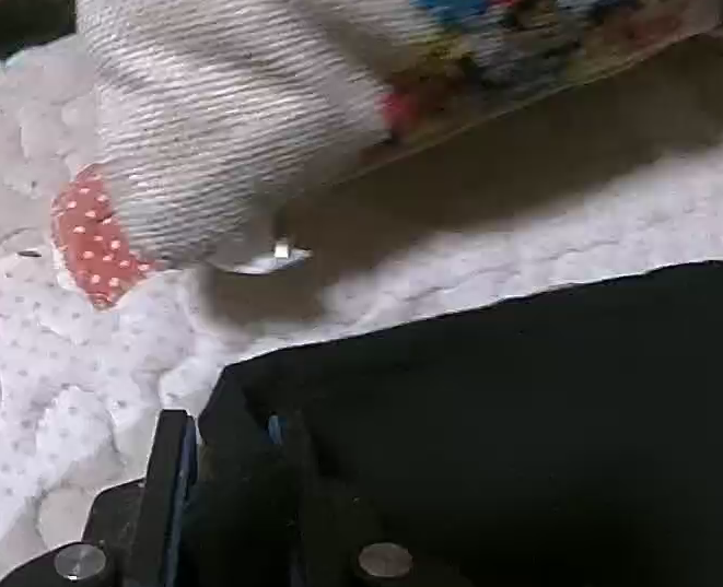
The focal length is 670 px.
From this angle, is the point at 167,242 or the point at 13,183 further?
the point at 13,183

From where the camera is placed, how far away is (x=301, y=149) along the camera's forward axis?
121 millimetres

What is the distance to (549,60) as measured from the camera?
0.138 metres

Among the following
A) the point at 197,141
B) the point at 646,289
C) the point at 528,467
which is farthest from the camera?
the point at 646,289

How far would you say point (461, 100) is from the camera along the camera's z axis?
0.442ft

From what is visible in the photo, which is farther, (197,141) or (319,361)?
(319,361)

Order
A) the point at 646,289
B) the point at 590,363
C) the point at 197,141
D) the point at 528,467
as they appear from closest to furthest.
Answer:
1. the point at 197,141
2. the point at 528,467
3. the point at 590,363
4. the point at 646,289

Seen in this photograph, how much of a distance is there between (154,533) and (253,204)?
65mm

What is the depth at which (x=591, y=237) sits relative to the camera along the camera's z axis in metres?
0.199

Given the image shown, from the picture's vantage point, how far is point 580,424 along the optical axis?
145 mm

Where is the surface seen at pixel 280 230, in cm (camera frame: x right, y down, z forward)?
(-1.6, -1.3, 13.3)

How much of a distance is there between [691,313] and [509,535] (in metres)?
0.089

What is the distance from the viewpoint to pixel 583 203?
20.4 centimetres

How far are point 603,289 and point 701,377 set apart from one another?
37 mm

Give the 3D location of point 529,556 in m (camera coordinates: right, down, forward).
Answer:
(0.037, 0.054, 0.130)

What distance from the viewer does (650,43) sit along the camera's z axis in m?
0.158

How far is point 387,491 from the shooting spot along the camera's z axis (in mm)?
123

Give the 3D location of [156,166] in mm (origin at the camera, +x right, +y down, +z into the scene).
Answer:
(-36, -22, 114)

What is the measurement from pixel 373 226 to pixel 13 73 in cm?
11.6

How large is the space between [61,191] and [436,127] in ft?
0.310

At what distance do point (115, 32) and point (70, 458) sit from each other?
87mm

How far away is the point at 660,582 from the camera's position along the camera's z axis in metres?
0.134
